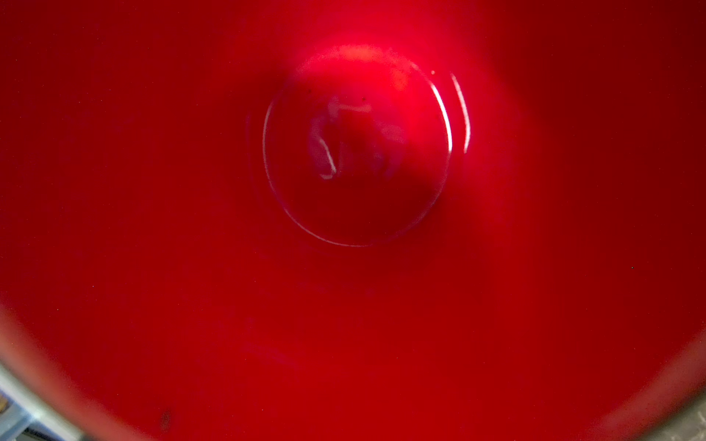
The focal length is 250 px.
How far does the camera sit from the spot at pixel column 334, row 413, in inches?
2.0
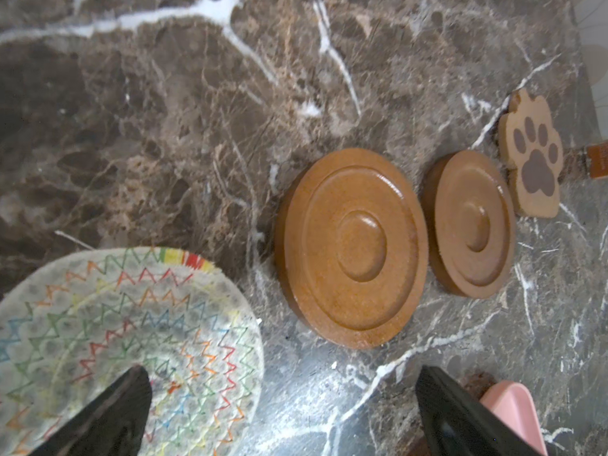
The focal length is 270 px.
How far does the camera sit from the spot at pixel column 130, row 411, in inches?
3.0
